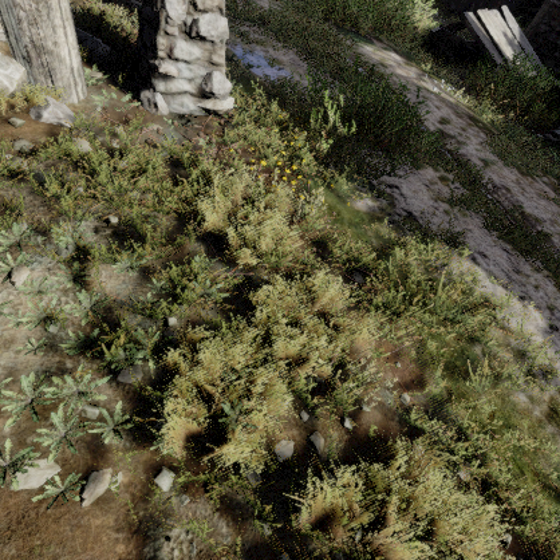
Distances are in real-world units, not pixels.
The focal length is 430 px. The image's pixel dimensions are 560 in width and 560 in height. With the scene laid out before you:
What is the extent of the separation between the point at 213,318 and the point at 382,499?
1.36 m

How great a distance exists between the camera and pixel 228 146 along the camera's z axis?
401cm

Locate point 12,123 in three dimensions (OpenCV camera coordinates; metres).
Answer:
(-1.92, -1.12, 3.35)

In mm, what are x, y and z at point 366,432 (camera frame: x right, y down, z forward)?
(508, 887, 2421)

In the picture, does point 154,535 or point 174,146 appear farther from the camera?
point 174,146

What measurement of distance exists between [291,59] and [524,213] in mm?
3513

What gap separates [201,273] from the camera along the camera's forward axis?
268cm

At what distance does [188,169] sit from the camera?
11.8ft

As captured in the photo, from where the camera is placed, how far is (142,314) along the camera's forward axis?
2548mm

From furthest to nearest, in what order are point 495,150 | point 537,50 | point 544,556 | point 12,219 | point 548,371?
point 537,50
point 495,150
point 548,371
point 12,219
point 544,556

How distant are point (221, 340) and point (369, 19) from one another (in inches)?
290

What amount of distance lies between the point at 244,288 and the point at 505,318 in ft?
6.81

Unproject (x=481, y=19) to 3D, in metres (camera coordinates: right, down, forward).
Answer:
(4.09, -5.23, 8.52)

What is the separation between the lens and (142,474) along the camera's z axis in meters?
1.98

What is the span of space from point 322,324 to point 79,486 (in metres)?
1.55

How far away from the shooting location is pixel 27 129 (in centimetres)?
340

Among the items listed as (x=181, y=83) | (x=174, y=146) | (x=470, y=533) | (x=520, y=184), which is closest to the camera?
(x=470, y=533)

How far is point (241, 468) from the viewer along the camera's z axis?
6.51 feet

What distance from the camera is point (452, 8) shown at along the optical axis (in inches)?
485

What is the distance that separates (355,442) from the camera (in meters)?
2.36

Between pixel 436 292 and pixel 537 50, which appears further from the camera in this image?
pixel 537 50

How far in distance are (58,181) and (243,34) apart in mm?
3901

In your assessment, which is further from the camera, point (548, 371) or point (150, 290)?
point (548, 371)
